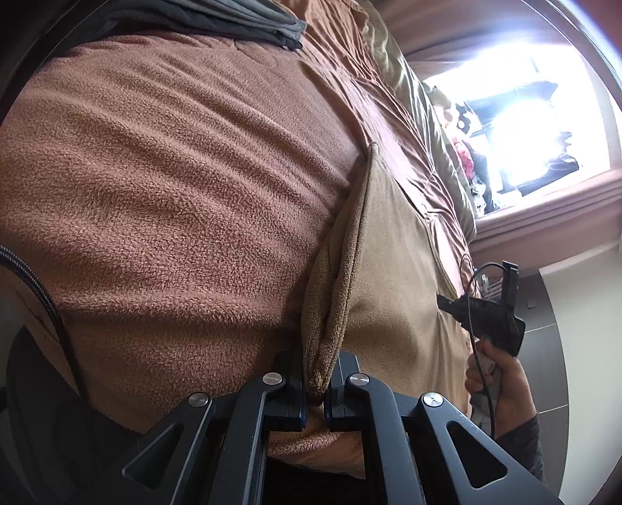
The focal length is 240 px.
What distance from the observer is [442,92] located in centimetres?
108.5

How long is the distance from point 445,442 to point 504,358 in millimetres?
272

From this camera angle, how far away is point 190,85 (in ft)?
0.30

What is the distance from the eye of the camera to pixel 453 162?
139.5cm

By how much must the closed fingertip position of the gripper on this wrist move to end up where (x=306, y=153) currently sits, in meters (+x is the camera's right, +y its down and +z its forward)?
(-0.004, -0.117, 0.029)

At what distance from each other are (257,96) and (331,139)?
0.303ft

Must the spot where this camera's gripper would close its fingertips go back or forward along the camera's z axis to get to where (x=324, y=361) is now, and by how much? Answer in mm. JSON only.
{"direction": "back", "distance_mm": 40}

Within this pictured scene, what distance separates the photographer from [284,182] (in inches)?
5.15

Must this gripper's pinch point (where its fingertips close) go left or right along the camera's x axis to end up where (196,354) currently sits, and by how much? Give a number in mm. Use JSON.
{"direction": "left", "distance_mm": 40}

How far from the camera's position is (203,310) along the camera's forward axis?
75 mm

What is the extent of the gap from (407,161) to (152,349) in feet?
2.35

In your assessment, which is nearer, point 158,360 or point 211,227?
point 158,360

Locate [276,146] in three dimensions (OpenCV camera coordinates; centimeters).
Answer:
(-2.4, -7.9, 14.2)

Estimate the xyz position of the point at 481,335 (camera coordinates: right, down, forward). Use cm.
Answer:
(22.6, 9.0, 25.3)

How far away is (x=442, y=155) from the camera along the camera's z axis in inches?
39.48

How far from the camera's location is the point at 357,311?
153 mm

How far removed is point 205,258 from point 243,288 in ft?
0.07

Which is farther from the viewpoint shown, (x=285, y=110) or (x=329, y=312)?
(x=285, y=110)

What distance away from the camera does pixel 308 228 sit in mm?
142

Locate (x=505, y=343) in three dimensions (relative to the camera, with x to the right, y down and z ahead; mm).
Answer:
(246, 96, 219)

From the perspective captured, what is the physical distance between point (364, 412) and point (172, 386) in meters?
0.07

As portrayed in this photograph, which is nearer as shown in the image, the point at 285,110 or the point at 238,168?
the point at 238,168

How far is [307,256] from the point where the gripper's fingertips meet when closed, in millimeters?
41

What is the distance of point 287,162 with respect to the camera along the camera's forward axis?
0.15 meters

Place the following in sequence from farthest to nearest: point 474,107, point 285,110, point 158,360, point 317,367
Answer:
point 474,107, point 285,110, point 317,367, point 158,360

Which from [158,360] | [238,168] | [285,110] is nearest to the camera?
[158,360]
